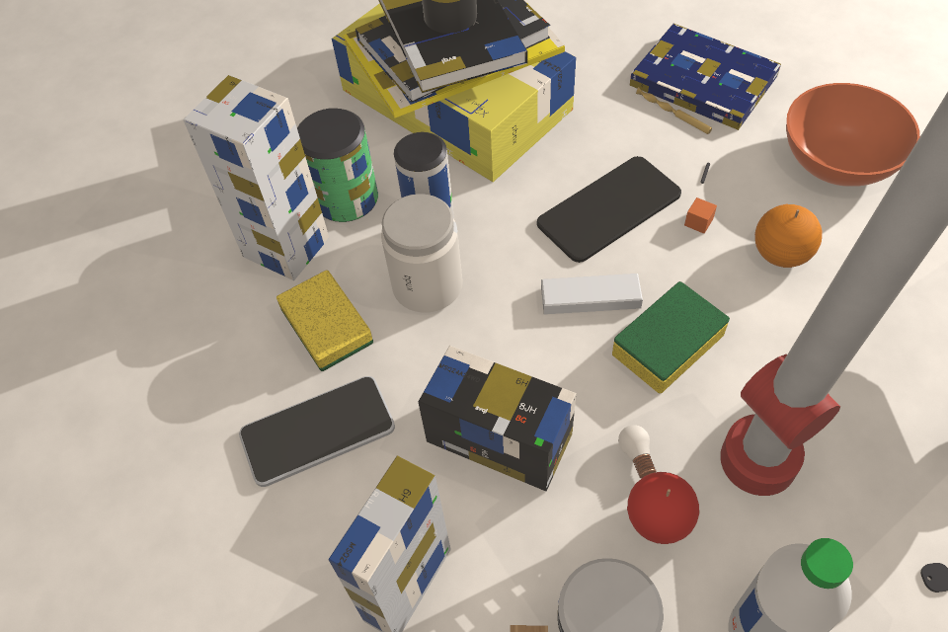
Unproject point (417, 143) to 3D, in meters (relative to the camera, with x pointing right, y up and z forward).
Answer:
(-0.056, 0.171, 0.882)

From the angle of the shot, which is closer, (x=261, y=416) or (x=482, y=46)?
(x=261, y=416)

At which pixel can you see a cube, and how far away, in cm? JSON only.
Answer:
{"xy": [700, 215], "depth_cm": 95.4}

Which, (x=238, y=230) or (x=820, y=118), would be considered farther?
(x=820, y=118)

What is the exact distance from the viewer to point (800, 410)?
0.69 m

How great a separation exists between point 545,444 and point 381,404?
19.0 cm

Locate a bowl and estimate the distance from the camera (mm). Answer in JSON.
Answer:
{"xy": [850, 133], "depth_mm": 1031}

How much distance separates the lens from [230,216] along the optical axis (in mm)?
919

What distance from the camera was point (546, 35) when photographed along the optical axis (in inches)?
40.11

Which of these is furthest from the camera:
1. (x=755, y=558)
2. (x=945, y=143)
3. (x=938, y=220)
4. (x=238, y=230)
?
(x=238, y=230)

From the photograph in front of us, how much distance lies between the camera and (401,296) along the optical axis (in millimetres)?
916

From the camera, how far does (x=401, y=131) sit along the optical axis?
3.541 feet

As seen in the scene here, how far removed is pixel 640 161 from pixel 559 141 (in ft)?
0.33

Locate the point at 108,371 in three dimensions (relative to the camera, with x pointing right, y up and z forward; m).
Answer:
(-0.375, -0.057, 0.910)

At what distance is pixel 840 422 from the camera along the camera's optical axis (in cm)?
83.9

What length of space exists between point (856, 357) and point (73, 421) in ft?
2.55

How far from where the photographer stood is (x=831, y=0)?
117.4cm

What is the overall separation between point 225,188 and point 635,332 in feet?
1.40

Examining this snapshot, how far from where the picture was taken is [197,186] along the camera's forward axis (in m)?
1.05
